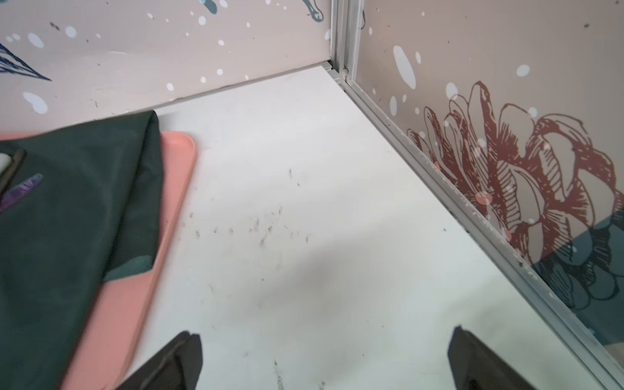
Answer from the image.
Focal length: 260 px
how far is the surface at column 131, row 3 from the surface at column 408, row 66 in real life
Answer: 38.3 cm
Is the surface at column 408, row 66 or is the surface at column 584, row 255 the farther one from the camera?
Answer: the surface at column 408, row 66
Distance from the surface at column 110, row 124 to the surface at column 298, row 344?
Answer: 31.8 cm
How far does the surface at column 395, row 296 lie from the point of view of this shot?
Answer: 23.2 cm
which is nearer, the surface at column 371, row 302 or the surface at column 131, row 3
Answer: the surface at column 371, row 302
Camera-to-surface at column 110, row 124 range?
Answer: 32.0 cm
